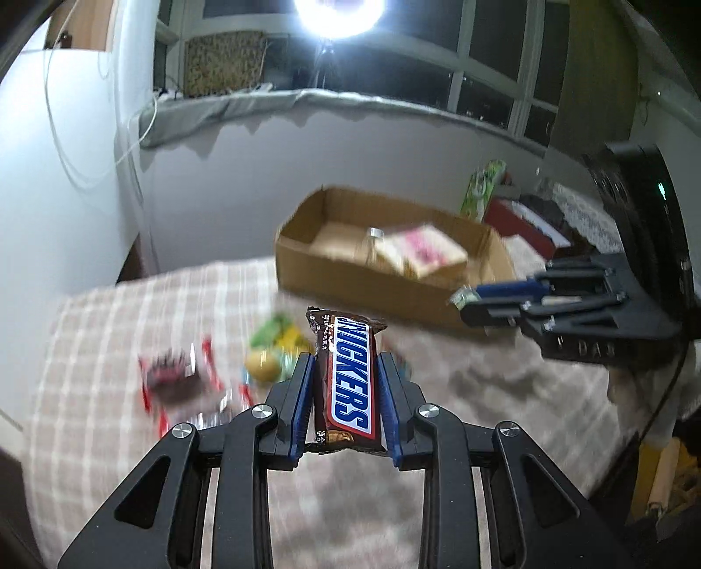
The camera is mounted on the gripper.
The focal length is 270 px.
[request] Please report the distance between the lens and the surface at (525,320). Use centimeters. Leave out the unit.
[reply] 12.4
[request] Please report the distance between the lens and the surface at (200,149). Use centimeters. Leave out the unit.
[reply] 52.2
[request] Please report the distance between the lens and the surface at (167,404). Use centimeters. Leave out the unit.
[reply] 17.5
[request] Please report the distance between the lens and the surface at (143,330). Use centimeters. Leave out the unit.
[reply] 22.3
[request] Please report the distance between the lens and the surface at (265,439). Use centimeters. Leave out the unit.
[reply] 6.9
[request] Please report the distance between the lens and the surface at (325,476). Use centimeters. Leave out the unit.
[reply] 15.7
